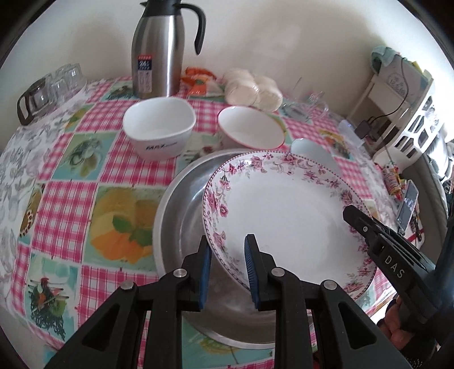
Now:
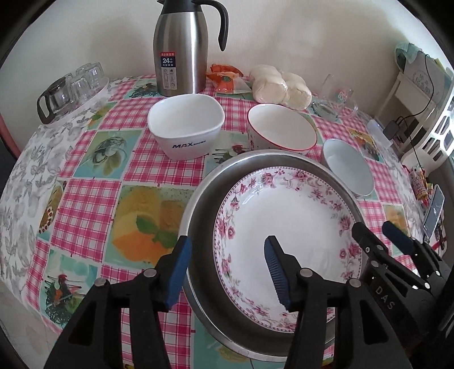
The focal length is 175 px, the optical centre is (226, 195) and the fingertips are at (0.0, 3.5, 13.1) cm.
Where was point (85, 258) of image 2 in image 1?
[65, 259]
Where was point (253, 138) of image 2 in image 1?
[223, 139]
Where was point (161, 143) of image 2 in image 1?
[135, 145]
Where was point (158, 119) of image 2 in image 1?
[133, 122]
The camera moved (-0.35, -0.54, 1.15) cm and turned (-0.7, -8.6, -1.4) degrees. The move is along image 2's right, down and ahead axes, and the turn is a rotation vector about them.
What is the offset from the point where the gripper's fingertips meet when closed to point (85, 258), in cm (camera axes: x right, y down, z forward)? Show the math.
Match in image 1: (65, 259)
Lens distortion: too large to triangulate
Depth by eye: about 16.4 cm
Right of the camera: about -18.7 cm
Down from the camera: about 8.4 cm
From the fingertips = (right, down, depth) - fingertips = (-18.7, 8.4, 16.4) - (0.0, 3.5, 13.1) = (-18.7, 4.9, 3.3) cm
Between the fingers? no
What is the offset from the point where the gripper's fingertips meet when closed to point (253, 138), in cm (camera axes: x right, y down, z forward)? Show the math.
Match in image 1: (223, 139)
Lens distortion: small
With the camera's turn undone = (223, 139) rotated by (0.7, 8.6, 1.4) degrees = (251, 136)
Shift in x = 251 - 253 = -2 px, too small to triangulate
Depth by eye: about 23.1 cm
Right of the camera: about 3.8 cm
Down from the camera: about -7.8 cm
From the fingertips = (right, down, depth) - fingertips = (3.8, -7.8, 23.1) - (0.0, 3.5, 13.1) = (3.8, -11.3, 10.0) cm
Between the fingers? no
